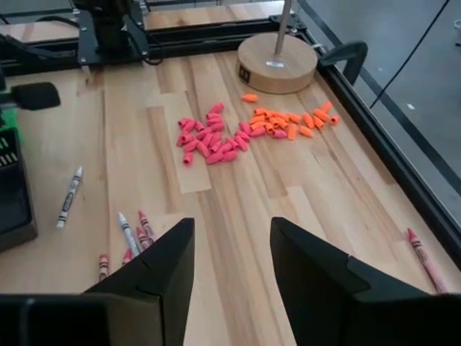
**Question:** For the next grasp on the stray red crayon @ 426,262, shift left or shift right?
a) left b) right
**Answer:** b

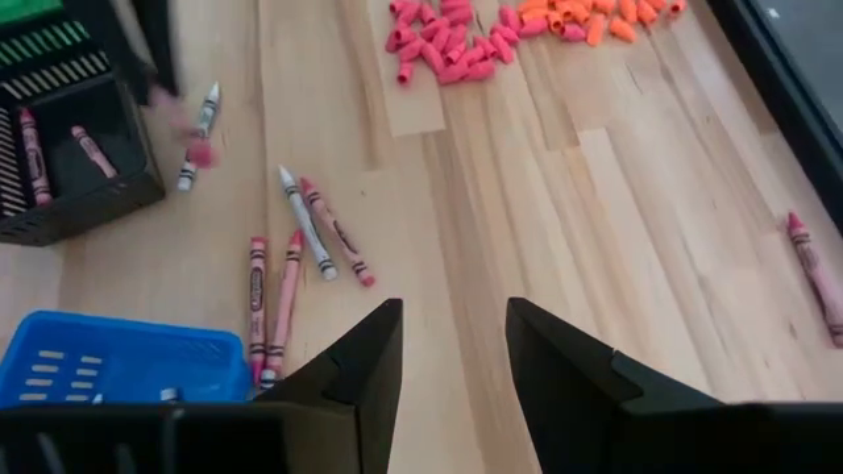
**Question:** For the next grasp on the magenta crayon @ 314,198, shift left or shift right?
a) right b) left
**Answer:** b

